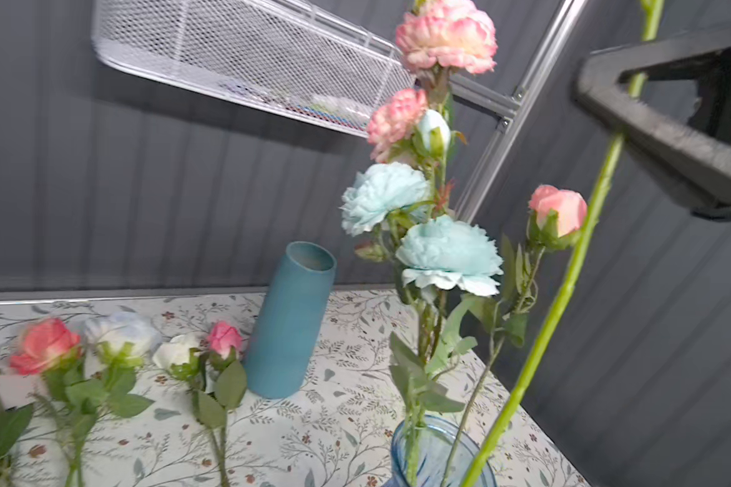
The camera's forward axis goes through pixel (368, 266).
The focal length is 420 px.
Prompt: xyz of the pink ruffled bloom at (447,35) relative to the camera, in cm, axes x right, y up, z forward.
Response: (5.6, 16.1, 30.6)

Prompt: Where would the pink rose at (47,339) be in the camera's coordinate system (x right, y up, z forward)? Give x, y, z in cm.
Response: (-38.9, -7.7, 50.4)

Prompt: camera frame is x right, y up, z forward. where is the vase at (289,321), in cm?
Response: (-10.9, -6.3, 56.1)

